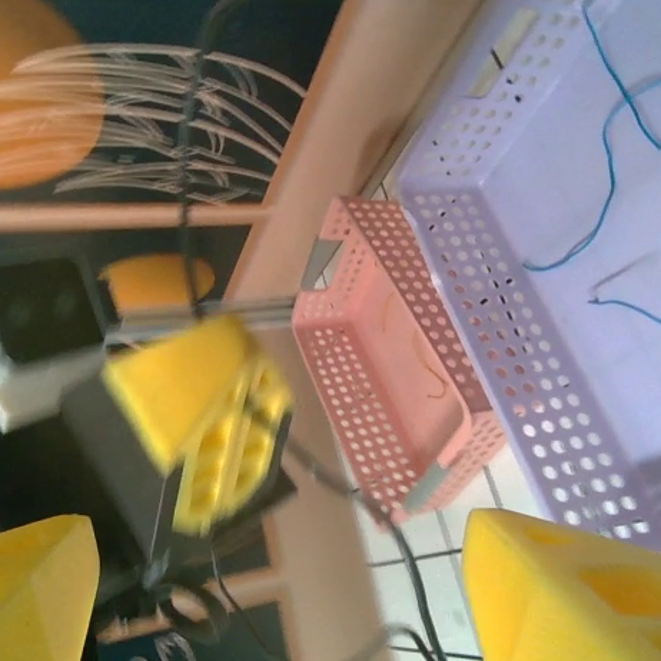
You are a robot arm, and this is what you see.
Q1. Relative to the gripper, how far over to the left or right is the perforated lilac plastic basket located at (604, 398), in inches? A rough figure will do.
A1. right 9

Q2. Estimate the distance between the camera and the perforated lilac plastic basket located at (604, 398). [inches] A rough figure will do.
A2. 16

